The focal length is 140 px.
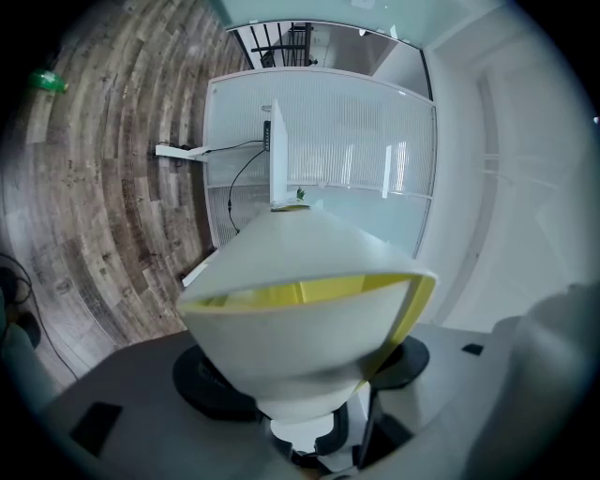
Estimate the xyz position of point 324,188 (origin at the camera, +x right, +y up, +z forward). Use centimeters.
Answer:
(19.7, 44.8, 114.1)

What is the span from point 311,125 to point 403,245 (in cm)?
143.7

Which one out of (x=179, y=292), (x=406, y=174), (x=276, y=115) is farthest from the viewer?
(x=406, y=174)

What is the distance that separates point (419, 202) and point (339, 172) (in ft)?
2.857

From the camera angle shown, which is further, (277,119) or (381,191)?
(381,191)

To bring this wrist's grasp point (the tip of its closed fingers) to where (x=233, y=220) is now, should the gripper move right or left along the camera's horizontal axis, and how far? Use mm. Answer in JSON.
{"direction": "left", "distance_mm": 638}

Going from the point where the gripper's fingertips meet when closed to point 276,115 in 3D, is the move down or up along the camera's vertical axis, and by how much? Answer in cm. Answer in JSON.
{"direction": "up", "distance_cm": 53.5}

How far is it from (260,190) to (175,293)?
3.423ft

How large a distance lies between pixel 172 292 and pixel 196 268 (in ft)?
0.834

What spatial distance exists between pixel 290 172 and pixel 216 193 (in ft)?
2.296

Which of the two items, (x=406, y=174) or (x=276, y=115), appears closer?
(x=276, y=115)

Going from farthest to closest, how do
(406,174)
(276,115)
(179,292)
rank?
(406,174)
(179,292)
(276,115)

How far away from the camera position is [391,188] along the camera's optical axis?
3.618 ft

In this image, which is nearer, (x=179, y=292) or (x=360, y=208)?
(x=179, y=292)

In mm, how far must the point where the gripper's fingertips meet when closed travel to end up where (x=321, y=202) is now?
1158

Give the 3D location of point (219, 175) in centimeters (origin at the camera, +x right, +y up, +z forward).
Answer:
(-71.4, 58.0, 107.1)

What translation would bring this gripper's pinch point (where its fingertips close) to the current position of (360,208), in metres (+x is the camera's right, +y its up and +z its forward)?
(0.519, 0.351, 1.081)

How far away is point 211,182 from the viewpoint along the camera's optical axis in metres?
1.092

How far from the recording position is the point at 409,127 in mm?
871

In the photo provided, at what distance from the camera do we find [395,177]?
1.062 metres

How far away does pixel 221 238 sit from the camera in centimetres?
131.5

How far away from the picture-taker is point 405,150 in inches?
37.76

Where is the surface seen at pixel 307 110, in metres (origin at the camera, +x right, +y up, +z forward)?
(0.052, 1.056, 0.886)

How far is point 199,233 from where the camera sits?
1089mm

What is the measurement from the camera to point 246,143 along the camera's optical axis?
0.692m

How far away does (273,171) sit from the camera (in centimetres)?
51.9

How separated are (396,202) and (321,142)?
0.857m
